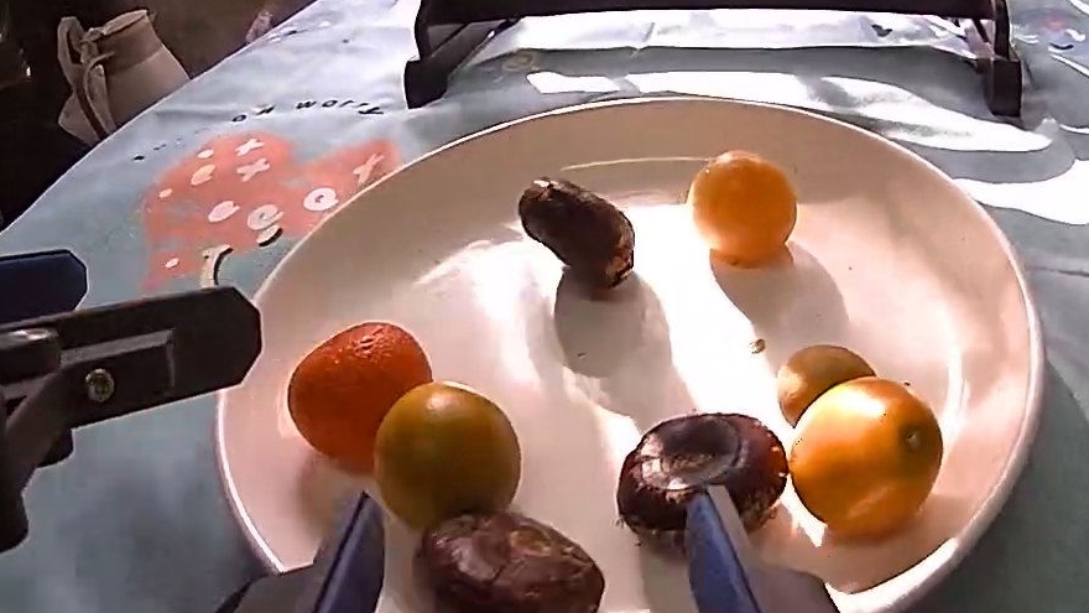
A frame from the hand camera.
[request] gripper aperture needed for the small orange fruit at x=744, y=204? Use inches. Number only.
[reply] 1.5
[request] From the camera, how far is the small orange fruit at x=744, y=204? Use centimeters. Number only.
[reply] 25.5
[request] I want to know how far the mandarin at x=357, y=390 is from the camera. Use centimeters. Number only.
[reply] 21.0
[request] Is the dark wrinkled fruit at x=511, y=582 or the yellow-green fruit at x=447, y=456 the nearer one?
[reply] dark wrinkled fruit
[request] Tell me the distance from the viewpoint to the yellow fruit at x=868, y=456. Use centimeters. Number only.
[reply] 15.4
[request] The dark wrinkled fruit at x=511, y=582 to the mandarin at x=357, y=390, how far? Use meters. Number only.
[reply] 0.078
